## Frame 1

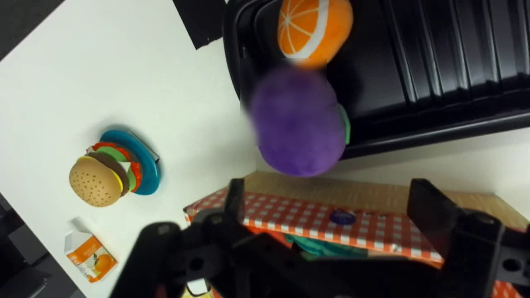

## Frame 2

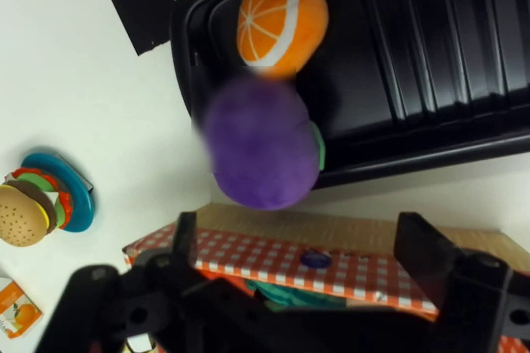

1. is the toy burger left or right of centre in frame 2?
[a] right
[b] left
b
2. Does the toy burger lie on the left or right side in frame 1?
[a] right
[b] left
b
